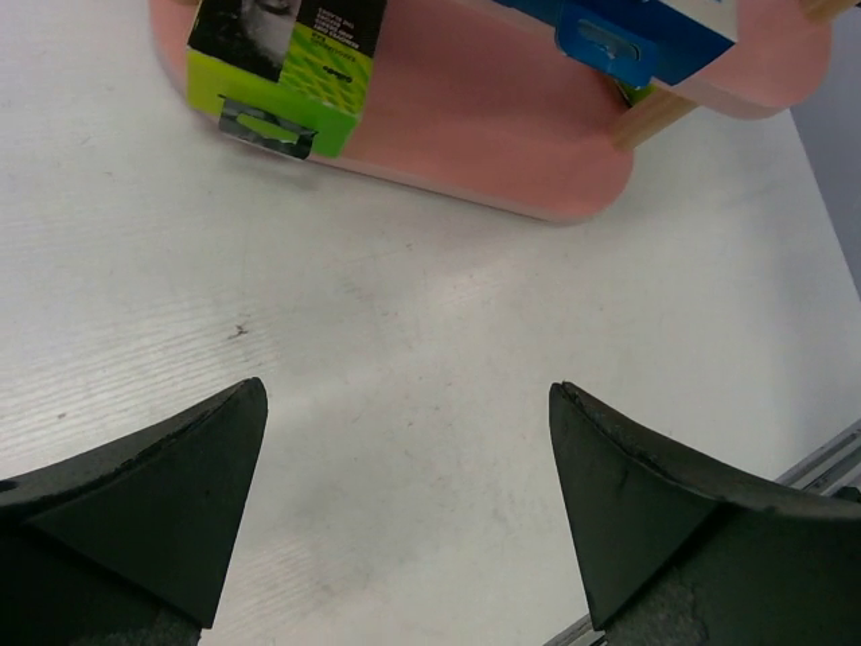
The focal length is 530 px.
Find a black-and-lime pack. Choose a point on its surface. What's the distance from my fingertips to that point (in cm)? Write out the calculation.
Where the fingertips would meet: at (409, 390), depth ≈ 14.9 cm
Black-and-lime pack: at (279, 67), depth ≈ 28.7 cm
Ahead = object depth - fingertip depth = 28.7 - 14.9 = 13.8 cm
Right of the fingertips ≈ -7.6 cm
Down from the fingertips ≈ -16.0 cm
Straight-line distance = √(ahead² + right² + down²) = √(13.8² + (-7.6)² + (-16.0)²) = 22.5 cm
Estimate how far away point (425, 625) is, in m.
0.357
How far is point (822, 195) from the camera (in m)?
0.654
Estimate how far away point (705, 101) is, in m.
0.285
